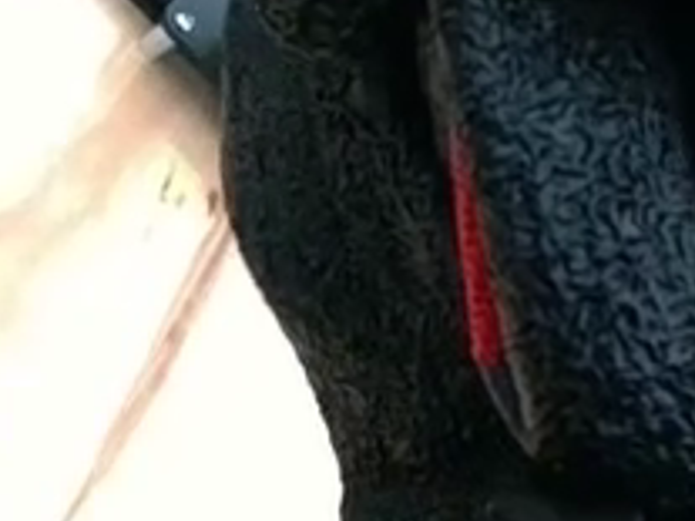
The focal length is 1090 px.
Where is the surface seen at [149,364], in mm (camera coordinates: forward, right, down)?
(469, -77, 42)

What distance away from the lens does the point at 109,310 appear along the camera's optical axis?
466 mm

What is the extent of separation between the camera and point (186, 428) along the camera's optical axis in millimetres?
469

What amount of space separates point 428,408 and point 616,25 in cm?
3.8

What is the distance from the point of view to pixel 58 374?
0.436m

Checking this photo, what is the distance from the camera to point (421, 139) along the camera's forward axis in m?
0.093

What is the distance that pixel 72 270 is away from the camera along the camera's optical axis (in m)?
0.460

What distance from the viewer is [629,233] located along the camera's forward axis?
7.7 cm

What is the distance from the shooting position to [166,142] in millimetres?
532

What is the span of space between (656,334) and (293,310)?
0.039 m

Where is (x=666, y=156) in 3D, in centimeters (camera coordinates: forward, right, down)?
(7.9, 2.4, -0.8)

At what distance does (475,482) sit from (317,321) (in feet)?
0.067

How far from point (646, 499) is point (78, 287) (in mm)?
403

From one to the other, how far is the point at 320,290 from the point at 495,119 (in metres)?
0.028

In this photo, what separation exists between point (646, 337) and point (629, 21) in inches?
0.96

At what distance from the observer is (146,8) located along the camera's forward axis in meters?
0.554

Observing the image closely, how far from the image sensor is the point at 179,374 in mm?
478

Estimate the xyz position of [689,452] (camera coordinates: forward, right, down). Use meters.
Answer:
(0.075, 0.024, 0.014)
